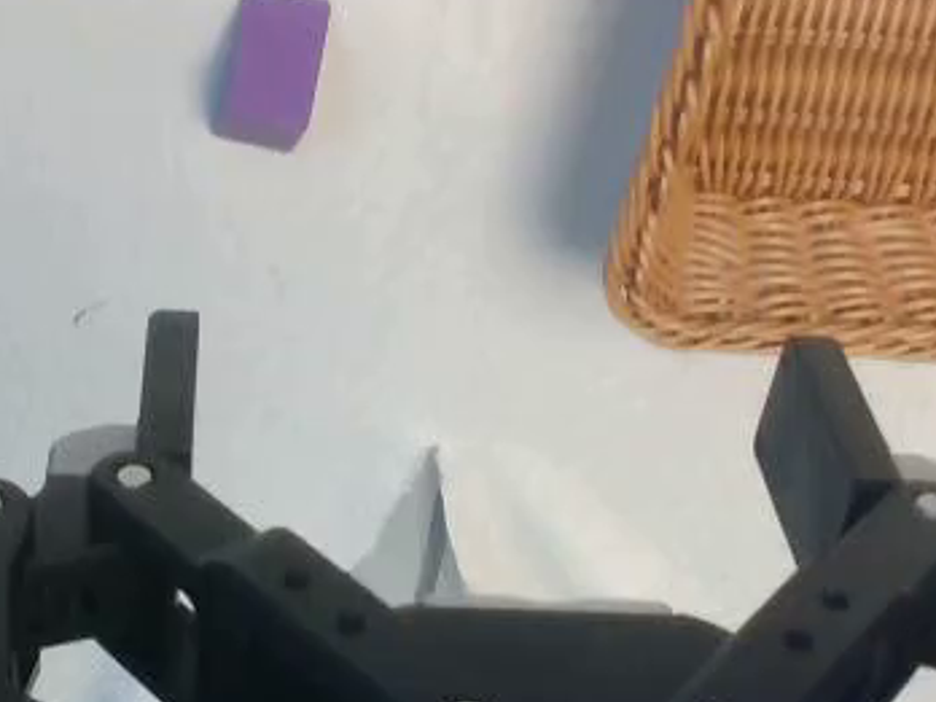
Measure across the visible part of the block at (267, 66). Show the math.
Actual size ≈ 2.9 cm
Opposite edges: (229, 58), (316, 77)
Size in pixels = √((316 − 229)² + (77 − 58)²) = 89 px
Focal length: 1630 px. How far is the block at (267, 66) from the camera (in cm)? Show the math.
Depth = focal length × actual size / size in pixels = 1630 × 2.9 / 89 = 53.1 cm
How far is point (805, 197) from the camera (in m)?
0.575
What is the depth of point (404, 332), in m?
0.642
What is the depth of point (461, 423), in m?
0.675
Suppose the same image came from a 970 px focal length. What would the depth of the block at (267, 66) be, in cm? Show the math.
Depth = focal length × actual size / size in pixels = 970 × 2.9 / 89 = 31.6 cm
